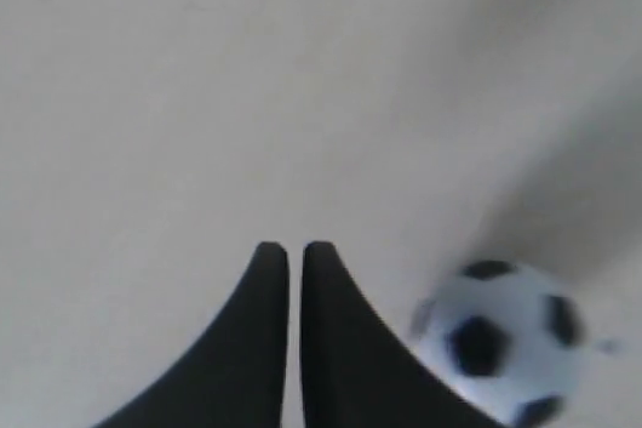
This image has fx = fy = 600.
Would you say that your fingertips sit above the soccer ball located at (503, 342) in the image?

Yes

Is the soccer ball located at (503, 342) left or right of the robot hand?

Right

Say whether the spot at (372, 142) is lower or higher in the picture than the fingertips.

Higher

